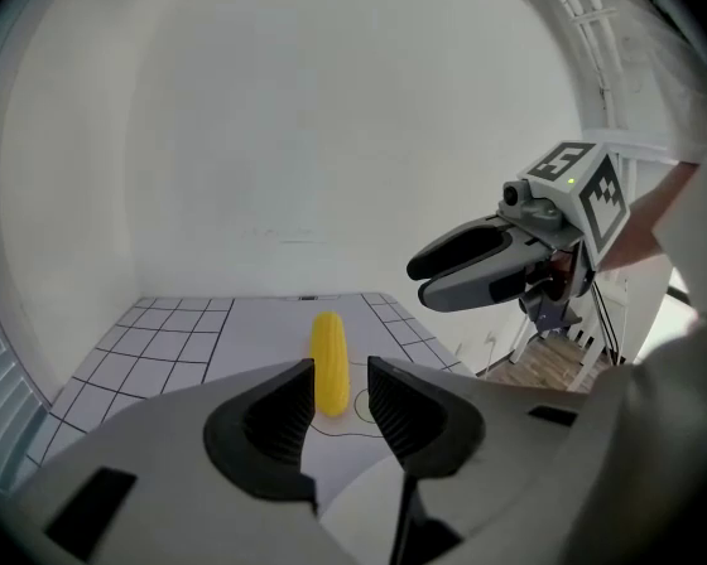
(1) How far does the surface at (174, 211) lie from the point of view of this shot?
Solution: 26.2 centimetres
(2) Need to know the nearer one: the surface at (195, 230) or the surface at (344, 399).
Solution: the surface at (344, 399)
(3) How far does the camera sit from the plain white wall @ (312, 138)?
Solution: 30.3 centimetres
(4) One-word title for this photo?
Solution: Robotics
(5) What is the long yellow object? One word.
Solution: Corn
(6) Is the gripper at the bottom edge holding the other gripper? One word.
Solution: No
